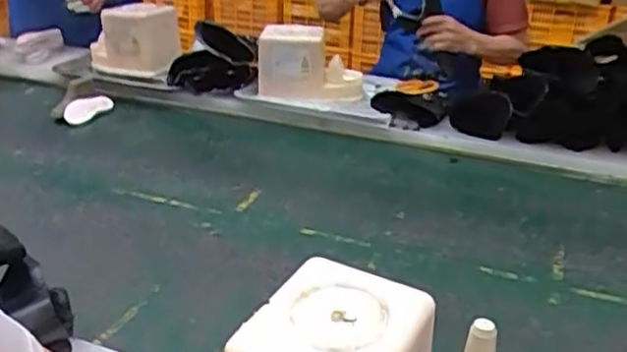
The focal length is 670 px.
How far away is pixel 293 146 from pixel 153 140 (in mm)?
302

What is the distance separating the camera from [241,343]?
1.714 feet

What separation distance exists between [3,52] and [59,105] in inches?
15.74

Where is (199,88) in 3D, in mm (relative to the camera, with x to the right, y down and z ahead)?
(-256, -198, 1505)

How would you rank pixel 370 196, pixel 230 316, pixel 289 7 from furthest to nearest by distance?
pixel 289 7 > pixel 370 196 > pixel 230 316

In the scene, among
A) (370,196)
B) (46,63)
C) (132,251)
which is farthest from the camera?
(46,63)

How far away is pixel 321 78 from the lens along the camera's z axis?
1427 millimetres

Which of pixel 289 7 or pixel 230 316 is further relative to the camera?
pixel 289 7

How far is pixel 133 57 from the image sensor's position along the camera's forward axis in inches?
61.12

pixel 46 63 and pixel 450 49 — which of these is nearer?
pixel 450 49

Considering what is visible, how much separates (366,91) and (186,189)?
467 millimetres

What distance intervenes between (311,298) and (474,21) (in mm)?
999

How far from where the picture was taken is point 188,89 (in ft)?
4.949

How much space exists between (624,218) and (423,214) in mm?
344

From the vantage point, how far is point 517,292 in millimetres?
956

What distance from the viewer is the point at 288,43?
1403 millimetres

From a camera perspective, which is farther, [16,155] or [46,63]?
[46,63]

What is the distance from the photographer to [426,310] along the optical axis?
1.815 feet

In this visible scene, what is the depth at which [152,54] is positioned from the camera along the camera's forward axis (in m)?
1.527

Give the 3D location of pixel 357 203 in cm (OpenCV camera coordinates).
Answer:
(7.8, 4.8, 118.4)

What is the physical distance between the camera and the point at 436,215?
112.7cm

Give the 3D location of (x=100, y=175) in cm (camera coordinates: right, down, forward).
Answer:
(-39.8, -0.1, 124.7)

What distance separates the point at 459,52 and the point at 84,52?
0.954m
